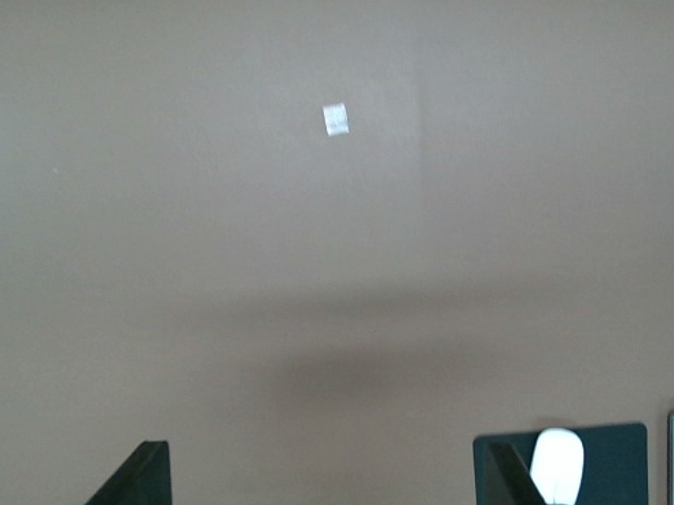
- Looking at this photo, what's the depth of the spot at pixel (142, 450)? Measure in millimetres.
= 141
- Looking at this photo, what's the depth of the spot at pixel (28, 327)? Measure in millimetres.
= 644
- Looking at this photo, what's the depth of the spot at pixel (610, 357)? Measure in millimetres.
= 605
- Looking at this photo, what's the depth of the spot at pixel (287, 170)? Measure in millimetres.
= 600
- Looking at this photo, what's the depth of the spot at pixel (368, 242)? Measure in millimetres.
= 605
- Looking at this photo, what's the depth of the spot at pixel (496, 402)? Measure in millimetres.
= 621
